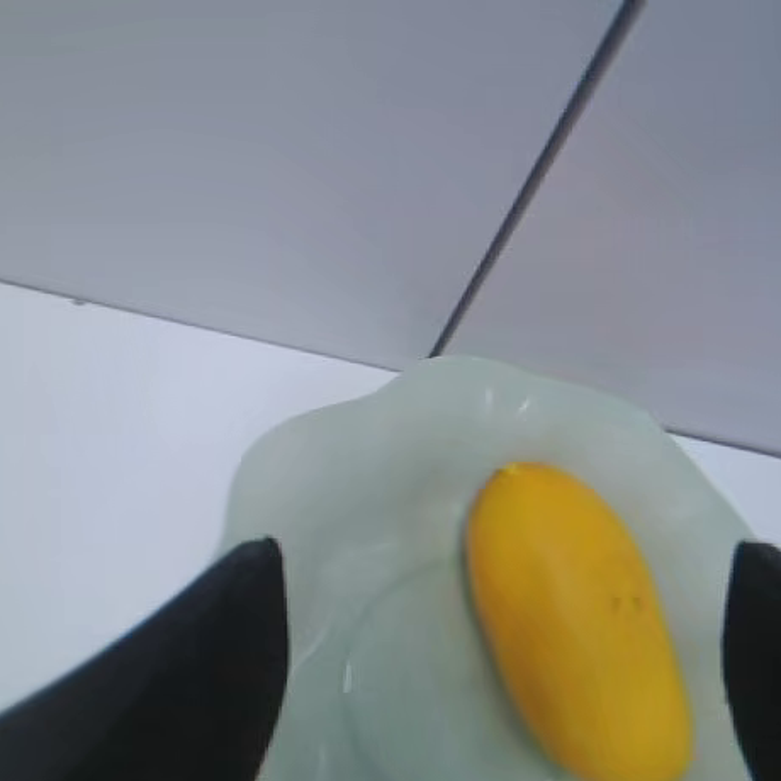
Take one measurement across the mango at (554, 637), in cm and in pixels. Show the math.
Real size ≈ 6.1 cm
Opposite edges: (494, 659), (659, 601)
Size in pixels = sqrt((659 - 494)^2 + (659 - 601)^2) = 175 px
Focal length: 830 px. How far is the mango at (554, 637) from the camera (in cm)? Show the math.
Depth = focal length * real size / size in pixels = 830 * 6.1 / 175 = 28.9 cm
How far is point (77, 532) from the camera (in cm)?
29.9
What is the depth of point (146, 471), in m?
0.31
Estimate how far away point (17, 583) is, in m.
0.29
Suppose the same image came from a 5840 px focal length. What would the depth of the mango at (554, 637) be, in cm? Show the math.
Depth = focal length * real size / size in pixels = 5840 * 6.1 / 175 = 203.6 cm
